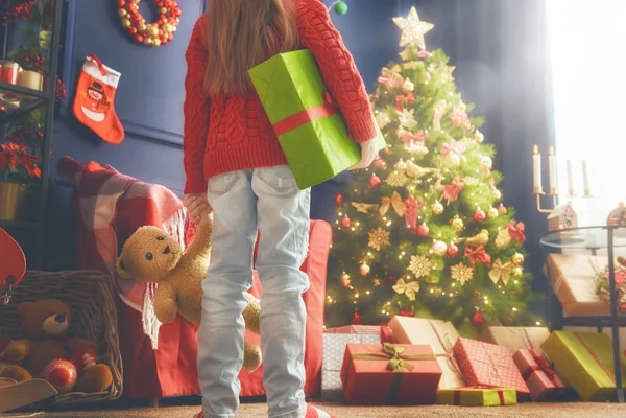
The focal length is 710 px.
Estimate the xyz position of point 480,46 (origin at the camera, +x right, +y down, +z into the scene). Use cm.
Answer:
(106, -103, 452)

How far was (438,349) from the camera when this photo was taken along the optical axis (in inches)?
113

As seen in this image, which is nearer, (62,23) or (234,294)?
(234,294)

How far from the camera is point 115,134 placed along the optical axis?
3.17 m

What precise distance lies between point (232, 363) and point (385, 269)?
193 centimetres

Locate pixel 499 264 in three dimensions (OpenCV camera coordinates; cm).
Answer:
(88, 26, 338)

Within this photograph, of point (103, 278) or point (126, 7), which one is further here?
point (126, 7)

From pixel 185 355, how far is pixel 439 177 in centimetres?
167

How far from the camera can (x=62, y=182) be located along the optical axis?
287 centimetres

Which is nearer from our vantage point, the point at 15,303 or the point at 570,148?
the point at 15,303

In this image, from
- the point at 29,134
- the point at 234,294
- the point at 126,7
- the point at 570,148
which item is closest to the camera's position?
the point at 234,294

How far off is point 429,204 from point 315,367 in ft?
3.66

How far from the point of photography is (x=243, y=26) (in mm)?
1584

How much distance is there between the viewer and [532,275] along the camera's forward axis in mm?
3688

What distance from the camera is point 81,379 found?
1911mm

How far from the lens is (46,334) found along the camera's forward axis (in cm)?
197

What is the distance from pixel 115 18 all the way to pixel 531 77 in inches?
95.9

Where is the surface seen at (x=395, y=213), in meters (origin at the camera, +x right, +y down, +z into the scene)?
(0.40, 0.02, 3.44)

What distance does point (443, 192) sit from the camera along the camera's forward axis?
134 inches

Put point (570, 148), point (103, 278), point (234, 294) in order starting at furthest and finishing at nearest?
point (570, 148), point (103, 278), point (234, 294)

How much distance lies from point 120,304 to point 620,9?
3193 mm

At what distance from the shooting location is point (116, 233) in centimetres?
221

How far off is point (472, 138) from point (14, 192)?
2.24 metres
